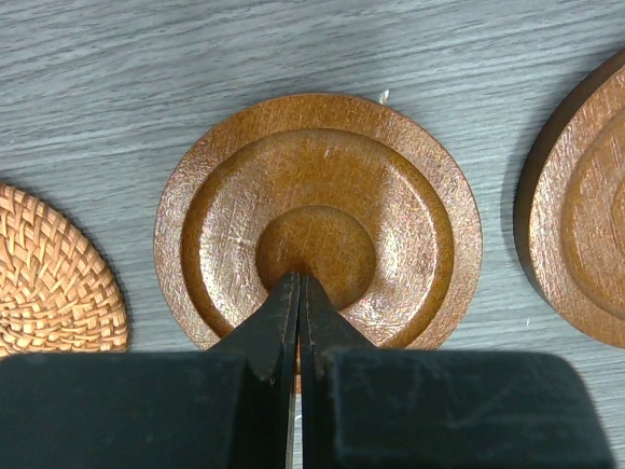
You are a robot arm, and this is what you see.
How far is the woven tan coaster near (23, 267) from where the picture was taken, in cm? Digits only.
14.9
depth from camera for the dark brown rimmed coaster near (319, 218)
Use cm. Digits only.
14.1
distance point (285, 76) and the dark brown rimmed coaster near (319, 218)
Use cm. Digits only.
4.6
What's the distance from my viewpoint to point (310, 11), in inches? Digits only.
4.9
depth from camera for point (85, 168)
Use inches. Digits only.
5.5
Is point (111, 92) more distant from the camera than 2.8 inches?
yep
